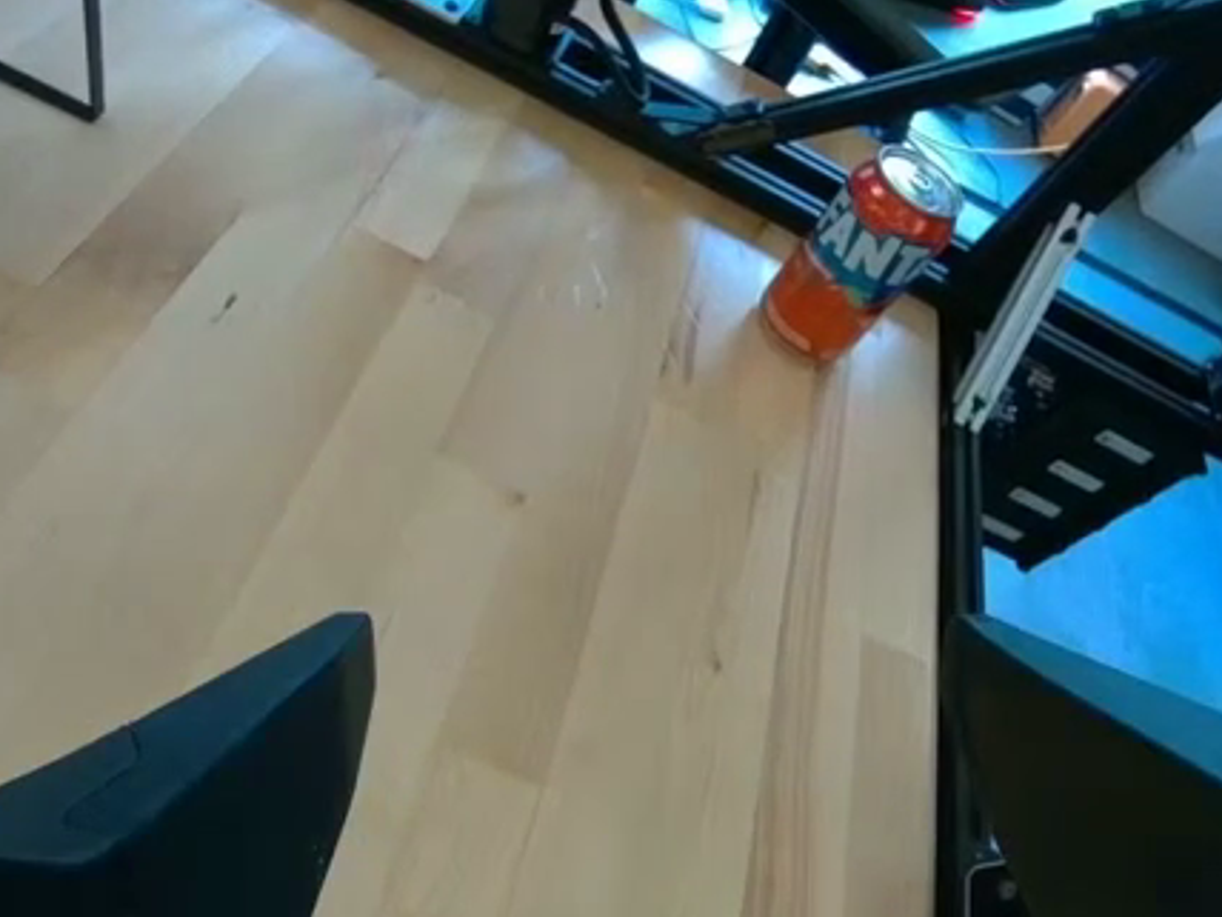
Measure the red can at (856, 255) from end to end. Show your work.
Real size ~ 12.4 cm
Edge pixels: (782, 335), (937, 168)
Apparent size = sqrt((937 - 782)**2 + (335 - 168)**2) = 228 px
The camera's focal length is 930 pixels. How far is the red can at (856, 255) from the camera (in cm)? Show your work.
Depth = focal length * real size / apparent size = 930 * 12.4 / 228 = 50.6 cm
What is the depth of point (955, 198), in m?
0.504
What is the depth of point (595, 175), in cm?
59.5
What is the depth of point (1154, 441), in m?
0.690
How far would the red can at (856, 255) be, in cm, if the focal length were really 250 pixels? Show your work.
Depth = focal length * real size / apparent size = 250 * 12.4 / 228 = 13.6 cm
